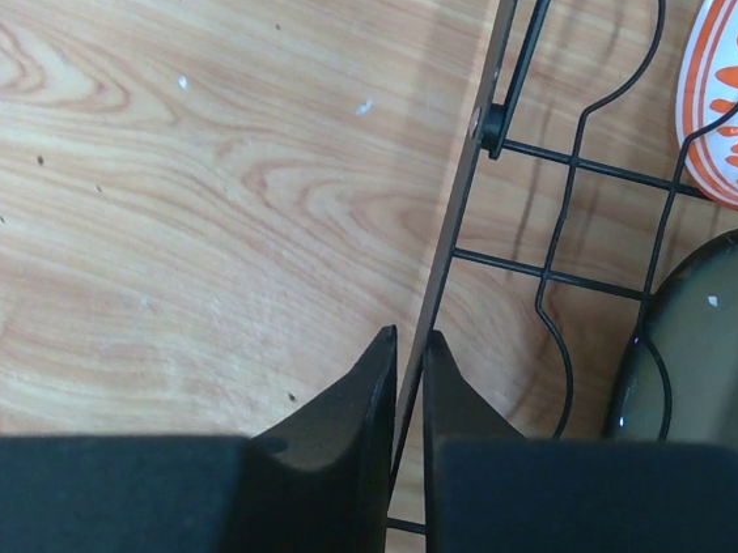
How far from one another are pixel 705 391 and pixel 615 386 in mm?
38

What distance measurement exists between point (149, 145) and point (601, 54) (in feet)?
0.542

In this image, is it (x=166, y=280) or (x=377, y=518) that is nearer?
(x=377, y=518)

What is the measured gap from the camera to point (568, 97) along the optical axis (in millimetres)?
196

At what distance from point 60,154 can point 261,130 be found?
2.76 inches

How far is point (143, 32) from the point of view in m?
0.206

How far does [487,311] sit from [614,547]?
174 millimetres

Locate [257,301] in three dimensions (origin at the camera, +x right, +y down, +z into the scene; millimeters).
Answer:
(-39, 9, 206)

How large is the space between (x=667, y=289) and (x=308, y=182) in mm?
128

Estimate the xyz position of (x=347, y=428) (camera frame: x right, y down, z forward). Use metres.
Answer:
(-0.003, 0.022, 0.084)

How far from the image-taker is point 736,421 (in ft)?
0.485

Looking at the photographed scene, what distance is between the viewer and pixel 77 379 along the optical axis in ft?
0.692

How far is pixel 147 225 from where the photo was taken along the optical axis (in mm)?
208

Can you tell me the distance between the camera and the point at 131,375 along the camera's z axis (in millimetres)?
210

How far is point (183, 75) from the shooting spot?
0.205 m

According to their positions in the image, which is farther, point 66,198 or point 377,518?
point 66,198

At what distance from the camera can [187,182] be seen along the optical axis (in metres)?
0.206

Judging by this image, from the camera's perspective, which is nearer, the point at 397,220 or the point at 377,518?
the point at 377,518

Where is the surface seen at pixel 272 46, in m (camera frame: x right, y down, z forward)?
(-0.033, -0.082, 0.203)

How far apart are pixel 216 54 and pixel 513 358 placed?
0.152m

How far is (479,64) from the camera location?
19.8 centimetres
